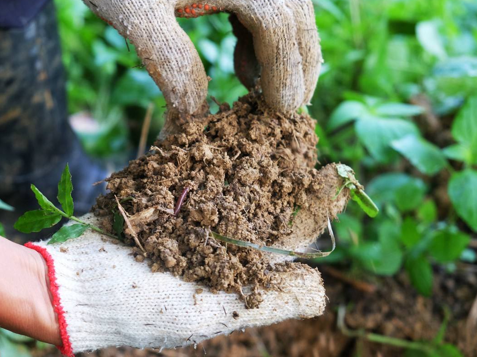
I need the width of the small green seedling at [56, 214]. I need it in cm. Roughly 5.2cm.
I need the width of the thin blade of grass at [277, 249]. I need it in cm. Roughly 0.4cm.
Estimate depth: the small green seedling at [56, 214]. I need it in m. Roughly 0.433m.
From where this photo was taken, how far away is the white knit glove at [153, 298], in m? Roughly 0.411m.
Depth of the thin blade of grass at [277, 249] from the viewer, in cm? Roughly 41.8cm.
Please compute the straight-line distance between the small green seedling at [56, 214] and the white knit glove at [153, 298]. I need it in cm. Roughly 8.5cm.
